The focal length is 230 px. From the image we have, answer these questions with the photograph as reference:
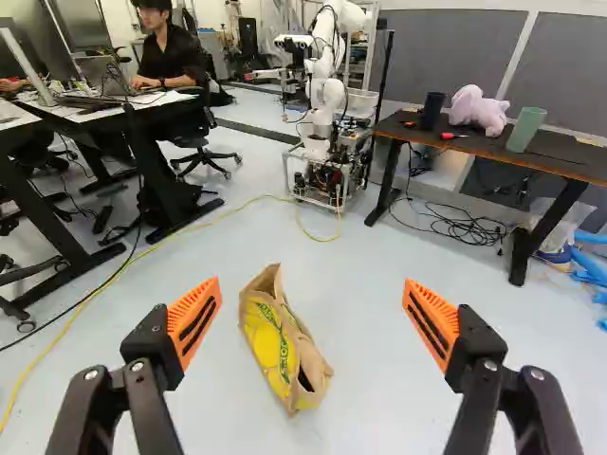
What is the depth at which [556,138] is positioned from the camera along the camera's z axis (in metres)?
1.092

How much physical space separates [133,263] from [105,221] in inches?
23.52

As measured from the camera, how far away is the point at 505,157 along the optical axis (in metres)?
0.928

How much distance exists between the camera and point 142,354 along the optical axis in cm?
11.0

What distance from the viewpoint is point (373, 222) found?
1.564 m

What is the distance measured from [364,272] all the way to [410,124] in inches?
32.29

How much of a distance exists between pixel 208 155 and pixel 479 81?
2138 mm

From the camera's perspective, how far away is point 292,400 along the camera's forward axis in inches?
26.80

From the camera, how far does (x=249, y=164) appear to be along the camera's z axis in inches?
91.74

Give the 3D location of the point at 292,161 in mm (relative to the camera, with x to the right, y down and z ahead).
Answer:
(-206, -778, 2337)

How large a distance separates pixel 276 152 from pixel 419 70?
1.595 meters

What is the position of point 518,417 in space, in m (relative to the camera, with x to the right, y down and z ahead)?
(0.094, 0.082, 0.100)

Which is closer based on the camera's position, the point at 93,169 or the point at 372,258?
the point at 372,258

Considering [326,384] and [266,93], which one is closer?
[326,384]

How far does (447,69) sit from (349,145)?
2.318 feet

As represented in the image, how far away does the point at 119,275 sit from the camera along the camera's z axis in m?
1.246

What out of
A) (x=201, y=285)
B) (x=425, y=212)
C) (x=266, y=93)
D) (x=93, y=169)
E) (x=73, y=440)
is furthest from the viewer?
(x=266, y=93)

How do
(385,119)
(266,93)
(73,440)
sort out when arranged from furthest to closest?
1. (266,93)
2. (385,119)
3. (73,440)

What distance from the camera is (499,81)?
4.040 feet

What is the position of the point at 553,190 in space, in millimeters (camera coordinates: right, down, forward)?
(1336, -263, 1230)

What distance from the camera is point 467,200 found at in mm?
1642

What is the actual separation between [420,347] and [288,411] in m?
0.591

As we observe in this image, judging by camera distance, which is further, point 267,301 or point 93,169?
point 93,169
